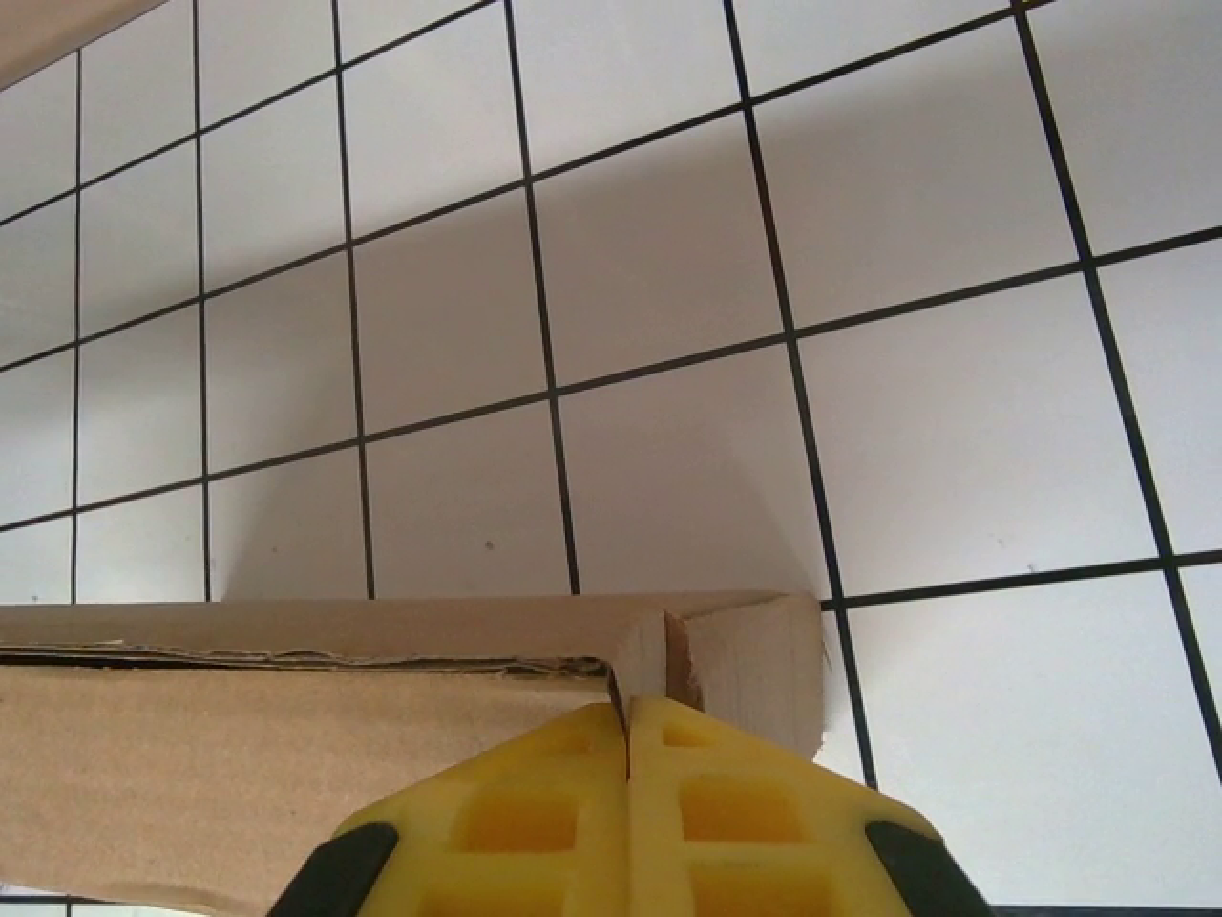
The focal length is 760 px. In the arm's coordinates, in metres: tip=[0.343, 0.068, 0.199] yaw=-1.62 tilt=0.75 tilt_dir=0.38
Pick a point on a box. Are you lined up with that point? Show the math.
Box: at (287, 744)
Where the gripper would land, going straight down: (814, 665)
Offset right in the picture ~ -0.079 m
Offset up in the picture ~ -0.007 m
Picture right, in the arm's axes = (cos(yaw), sin(yaw)) = (cos(-1.62), sin(-1.62)) = (-0.049, -0.999)
Picture up, in the arm's axes = (-sin(yaw), cos(yaw)) = (0.999, -0.049)
Move = offset right * picture right + offset up * picture up = -0.079 * (-0.049, -0.999) + (-0.007) * (0.999, -0.049) = (-0.003, 0.079) m
New position = tip + move = (0.343, 0.068) + (-0.003, 0.079) = (0.340, 0.147) m
Length of the move = sqrt((-0.003)**2 + 0.079**2) = 0.079 m
Lined up (within 0.02 m)? 0.079 >= 0.02, so no
